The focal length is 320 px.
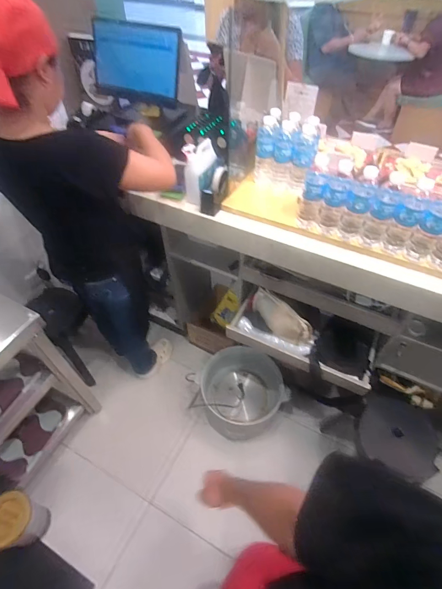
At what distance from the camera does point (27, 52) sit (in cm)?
69.5

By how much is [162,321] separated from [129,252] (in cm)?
54.0

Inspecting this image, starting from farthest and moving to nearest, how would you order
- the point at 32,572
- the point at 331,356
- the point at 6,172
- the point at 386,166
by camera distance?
the point at 32,572 → the point at 331,356 → the point at 386,166 → the point at 6,172

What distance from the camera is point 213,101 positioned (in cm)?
142.7

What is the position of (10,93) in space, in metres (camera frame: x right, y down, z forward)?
(-0.457, -0.436, 0.688)

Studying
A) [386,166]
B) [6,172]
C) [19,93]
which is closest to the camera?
[19,93]

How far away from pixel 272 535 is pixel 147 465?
44.03 inches

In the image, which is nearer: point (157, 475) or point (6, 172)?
point (6, 172)

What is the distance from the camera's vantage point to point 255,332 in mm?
1249

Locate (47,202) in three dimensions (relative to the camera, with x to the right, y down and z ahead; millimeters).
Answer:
(-600, -320, 1098)

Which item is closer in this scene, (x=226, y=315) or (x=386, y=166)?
(x=386, y=166)

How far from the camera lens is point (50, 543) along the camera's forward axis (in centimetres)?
125.1

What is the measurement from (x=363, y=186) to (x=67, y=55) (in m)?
1.441

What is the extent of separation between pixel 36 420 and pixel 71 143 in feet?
3.716

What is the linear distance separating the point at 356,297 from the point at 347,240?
0.787 feet

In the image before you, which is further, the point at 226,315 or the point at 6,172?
the point at 226,315

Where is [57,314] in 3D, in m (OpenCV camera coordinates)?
(-0.768, 0.092, 1.489)

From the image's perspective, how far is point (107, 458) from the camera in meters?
1.460

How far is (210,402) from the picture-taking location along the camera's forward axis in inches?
60.79

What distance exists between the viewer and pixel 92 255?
1275 mm

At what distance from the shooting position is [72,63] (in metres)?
1.427

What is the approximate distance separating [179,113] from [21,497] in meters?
1.595

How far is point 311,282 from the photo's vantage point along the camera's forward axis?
1.131m
